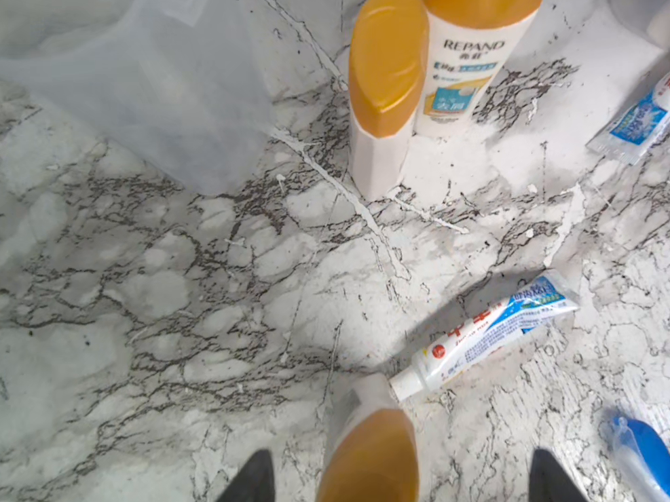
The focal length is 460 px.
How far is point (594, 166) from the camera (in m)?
0.25
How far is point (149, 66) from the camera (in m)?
0.12
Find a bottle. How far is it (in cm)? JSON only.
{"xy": [388, 39], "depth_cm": 13.0}
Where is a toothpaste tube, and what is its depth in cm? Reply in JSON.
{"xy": [624, 140], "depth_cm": 24.7}
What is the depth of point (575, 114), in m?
0.26
